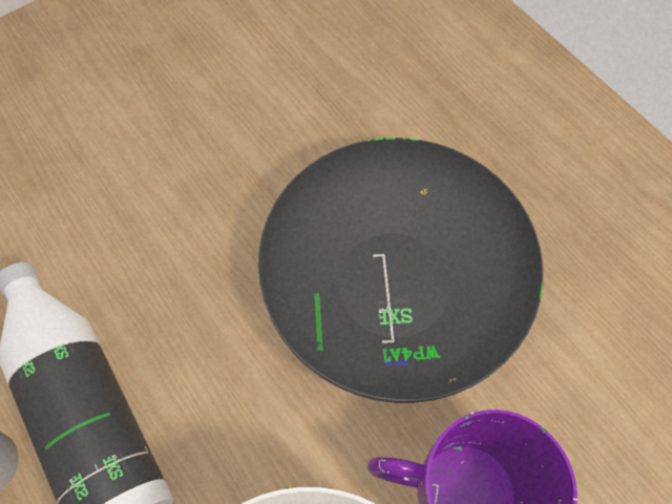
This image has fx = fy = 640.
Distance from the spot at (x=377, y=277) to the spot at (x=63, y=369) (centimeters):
26.0 centimeters
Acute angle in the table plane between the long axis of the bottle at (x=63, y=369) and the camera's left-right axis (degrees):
58 degrees
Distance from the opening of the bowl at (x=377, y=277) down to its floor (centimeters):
5.8 centimeters
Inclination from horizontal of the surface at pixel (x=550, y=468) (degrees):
87 degrees
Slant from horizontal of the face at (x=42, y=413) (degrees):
22 degrees
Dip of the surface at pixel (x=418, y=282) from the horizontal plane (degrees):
0 degrees
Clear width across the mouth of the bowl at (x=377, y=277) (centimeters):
22.2 centimeters
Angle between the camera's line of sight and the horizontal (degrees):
66 degrees
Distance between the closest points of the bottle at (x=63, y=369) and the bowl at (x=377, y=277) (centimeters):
12.4 centimeters
